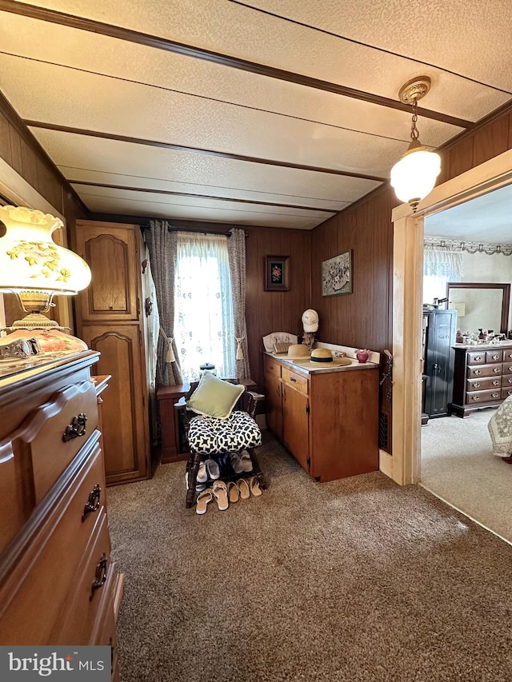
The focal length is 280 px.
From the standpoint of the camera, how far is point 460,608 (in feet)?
4.13

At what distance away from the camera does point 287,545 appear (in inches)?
64.2

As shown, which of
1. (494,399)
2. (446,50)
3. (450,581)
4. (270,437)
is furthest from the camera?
(494,399)

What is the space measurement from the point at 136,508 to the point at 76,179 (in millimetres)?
2506

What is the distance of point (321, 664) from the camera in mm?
1074

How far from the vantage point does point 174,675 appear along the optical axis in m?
1.05

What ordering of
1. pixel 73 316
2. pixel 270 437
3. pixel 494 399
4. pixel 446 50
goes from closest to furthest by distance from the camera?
pixel 446 50 < pixel 73 316 < pixel 270 437 < pixel 494 399

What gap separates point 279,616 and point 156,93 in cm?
250

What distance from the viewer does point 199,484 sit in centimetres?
217

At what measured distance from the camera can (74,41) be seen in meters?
1.06

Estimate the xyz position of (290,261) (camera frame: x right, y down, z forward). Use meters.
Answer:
(0.42, -0.98, 3.36)

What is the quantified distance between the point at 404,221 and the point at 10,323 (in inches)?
101

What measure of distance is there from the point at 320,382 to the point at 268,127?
172cm

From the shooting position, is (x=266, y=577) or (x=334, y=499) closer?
(x=266, y=577)

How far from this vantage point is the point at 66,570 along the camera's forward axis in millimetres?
666

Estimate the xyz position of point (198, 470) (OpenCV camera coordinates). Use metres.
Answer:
(-0.45, 1.02, 2.17)

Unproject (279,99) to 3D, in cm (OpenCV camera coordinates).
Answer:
(12, -119, 135)

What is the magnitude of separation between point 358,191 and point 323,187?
320 mm

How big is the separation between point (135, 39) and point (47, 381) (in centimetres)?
131

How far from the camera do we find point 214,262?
10.2ft

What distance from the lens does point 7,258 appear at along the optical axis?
0.94 metres

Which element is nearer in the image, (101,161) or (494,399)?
(101,161)

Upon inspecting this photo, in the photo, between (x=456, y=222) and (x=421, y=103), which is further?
(x=456, y=222)
